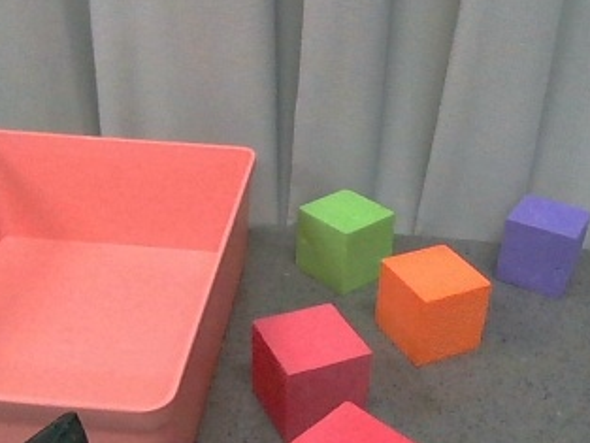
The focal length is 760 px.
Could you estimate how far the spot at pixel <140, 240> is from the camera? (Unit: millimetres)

688 mm

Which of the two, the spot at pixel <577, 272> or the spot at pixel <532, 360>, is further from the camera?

the spot at pixel <577, 272>

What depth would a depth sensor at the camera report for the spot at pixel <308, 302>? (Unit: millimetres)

626 mm

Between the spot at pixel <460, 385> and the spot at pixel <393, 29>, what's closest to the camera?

the spot at pixel <460, 385>

